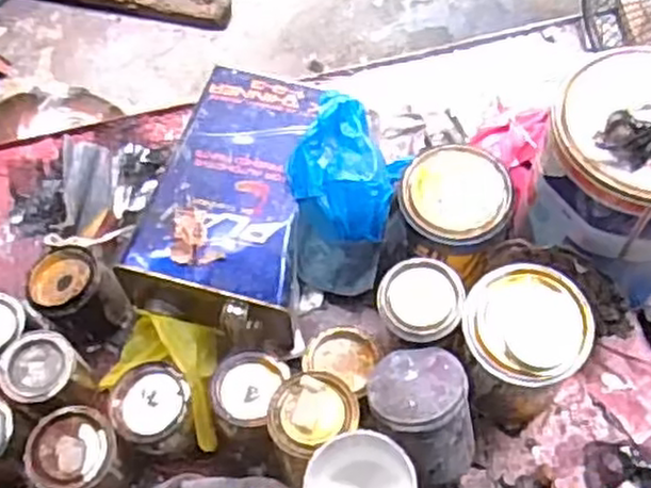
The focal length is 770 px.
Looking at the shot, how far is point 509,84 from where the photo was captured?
2.905 ft

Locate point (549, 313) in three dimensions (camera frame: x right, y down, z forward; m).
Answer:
(0.186, 0.058, 0.633)

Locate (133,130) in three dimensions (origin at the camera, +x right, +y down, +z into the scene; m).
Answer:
(-0.223, -0.132, 0.902)

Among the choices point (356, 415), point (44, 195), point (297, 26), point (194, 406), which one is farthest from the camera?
point (297, 26)

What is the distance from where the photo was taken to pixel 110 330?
77.9 cm

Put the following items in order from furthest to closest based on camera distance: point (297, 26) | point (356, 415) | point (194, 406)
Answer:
point (297, 26) → point (194, 406) → point (356, 415)

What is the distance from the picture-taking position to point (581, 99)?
63.4cm

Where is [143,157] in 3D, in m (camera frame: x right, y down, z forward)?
(-0.208, -0.099, 0.887)

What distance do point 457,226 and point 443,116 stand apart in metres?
0.238

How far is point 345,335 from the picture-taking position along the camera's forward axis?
714 mm

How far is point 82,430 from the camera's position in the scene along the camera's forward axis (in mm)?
665

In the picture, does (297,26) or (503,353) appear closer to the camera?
(503,353)

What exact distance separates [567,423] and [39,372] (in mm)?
495

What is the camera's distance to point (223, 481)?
695mm

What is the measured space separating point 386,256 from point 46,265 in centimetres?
33.6

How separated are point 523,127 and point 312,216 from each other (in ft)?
0.857

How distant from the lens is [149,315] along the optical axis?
71.2cm

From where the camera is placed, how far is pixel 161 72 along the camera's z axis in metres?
1.835

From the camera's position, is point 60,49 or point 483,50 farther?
point 60,49

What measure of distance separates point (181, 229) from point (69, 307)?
12.9 cm

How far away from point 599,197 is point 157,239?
38.6 cm

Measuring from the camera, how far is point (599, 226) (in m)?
0.648

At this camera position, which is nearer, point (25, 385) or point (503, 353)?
point (503, 353)
